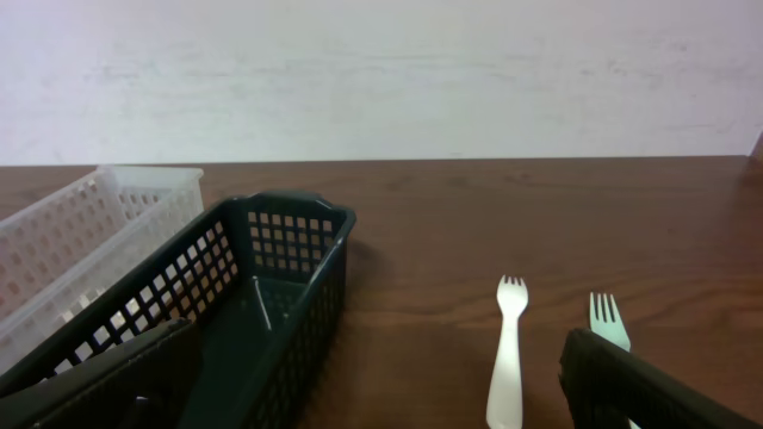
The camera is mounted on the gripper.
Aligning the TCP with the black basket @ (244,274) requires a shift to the left.
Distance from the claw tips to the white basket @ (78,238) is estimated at thirty-nine centimetres.
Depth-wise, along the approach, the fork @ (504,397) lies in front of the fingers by eleven centimetres.
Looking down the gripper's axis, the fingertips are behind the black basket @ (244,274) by twenty-four centimetres.
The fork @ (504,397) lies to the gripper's right.
